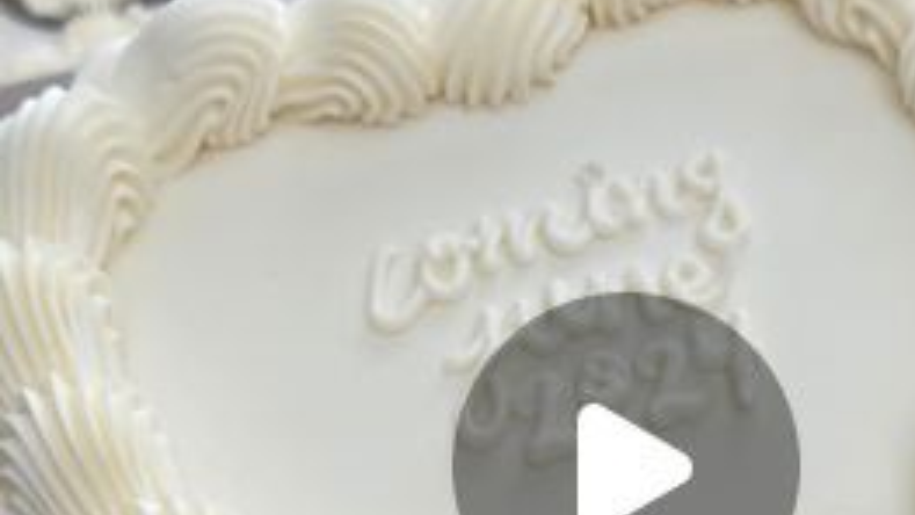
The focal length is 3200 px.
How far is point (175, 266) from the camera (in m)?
0.557
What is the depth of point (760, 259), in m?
0.559
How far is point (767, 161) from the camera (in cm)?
56.7
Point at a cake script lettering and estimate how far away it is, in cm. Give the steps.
Position in the image: (565, 241)
Opposite edges: (367, 304), (742, 207)
Size in pixels = sqrt((742 - 367)^2 + (304 - 207)^2) = 387 px
Real size ≈ 6.8 cm
Distance from the camera = focal length * real size / size in pixels = 3200 * 6.8 / 387 = 56.2 cm
